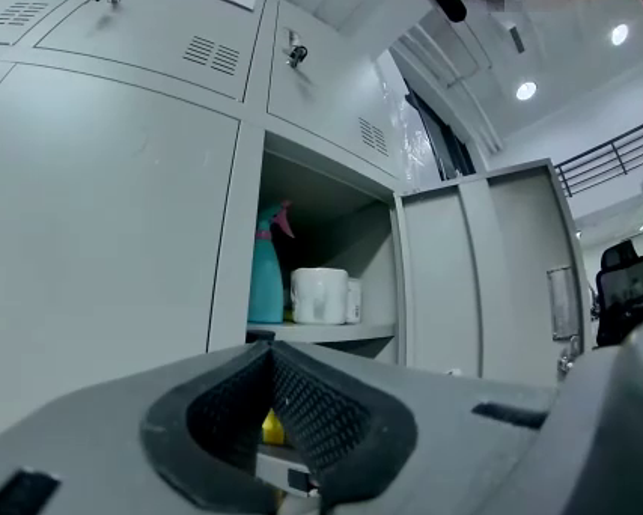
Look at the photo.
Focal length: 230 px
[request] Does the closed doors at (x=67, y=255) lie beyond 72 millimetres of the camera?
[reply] Yes.
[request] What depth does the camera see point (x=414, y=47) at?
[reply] Close to 292.7 centimetres.
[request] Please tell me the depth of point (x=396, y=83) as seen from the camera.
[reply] 202.5 centimetres.
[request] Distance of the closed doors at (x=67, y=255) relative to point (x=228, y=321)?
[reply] About 13.1 centimetres, straight-line.
